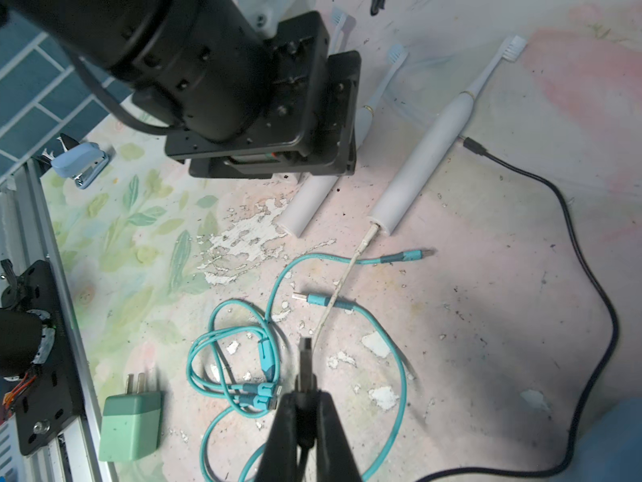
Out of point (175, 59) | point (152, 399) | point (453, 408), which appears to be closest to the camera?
point (175, 59)

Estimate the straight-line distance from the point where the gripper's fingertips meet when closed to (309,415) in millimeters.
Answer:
7

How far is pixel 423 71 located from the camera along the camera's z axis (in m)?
0.29

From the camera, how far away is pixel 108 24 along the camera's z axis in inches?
3.40

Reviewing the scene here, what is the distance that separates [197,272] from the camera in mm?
271

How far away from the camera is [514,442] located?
0.578 feet

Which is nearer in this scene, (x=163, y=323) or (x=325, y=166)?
(x=325, y=166)

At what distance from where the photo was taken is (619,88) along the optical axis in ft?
0.79

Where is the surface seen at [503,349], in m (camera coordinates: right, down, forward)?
(0.125, 0.070, 0.195)

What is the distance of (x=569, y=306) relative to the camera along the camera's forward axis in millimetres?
196

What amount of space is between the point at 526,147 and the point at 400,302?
0.527 feet

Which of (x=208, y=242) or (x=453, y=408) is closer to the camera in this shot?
(x=453, y=408)

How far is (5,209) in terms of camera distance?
37.6cm

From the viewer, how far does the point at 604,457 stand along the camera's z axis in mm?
165

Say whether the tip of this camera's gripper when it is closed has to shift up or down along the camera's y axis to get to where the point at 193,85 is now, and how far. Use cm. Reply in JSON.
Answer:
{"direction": "up", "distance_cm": 11.2}

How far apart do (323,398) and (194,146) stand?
0.13m

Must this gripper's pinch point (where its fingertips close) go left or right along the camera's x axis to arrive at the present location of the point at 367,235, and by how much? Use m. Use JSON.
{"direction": "right", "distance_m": 0.044}

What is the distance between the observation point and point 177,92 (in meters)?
0.11

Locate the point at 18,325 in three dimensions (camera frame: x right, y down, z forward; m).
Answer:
(-0.300, 0.078, 0.242)

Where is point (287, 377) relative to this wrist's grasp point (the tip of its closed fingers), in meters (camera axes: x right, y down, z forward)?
(-0.021, 0.051, 0.124)

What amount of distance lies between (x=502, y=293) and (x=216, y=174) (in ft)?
0.71

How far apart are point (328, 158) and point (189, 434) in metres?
0.24

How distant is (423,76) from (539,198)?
0.15 m

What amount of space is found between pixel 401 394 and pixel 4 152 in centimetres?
62.3

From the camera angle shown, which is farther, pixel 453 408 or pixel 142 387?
pixel 142 387

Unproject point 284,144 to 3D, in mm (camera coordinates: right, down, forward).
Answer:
(-17, -41, 125)

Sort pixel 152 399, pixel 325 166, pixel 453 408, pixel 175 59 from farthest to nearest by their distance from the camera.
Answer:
pixel 152 399 > pixel 453 408 > pixel 325 166 > pixel 175 59
